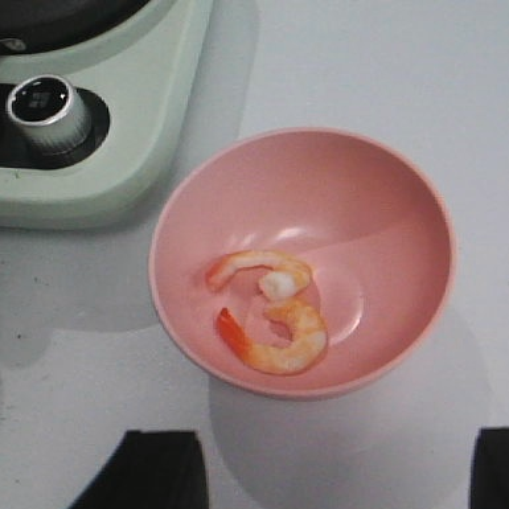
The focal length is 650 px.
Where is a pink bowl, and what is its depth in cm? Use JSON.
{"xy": [329, 197], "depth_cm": 33.6}
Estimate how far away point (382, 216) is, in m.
0.329
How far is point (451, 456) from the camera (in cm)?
30.3
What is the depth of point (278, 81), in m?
0.409
